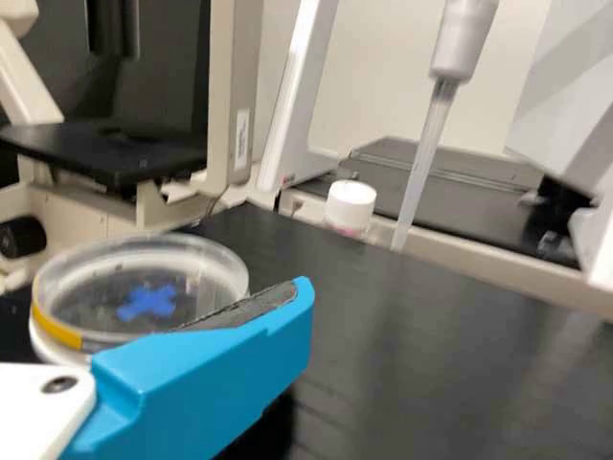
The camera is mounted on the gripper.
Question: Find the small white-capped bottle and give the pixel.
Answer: 351,203

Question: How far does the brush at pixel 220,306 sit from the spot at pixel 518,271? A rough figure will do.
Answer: Not found

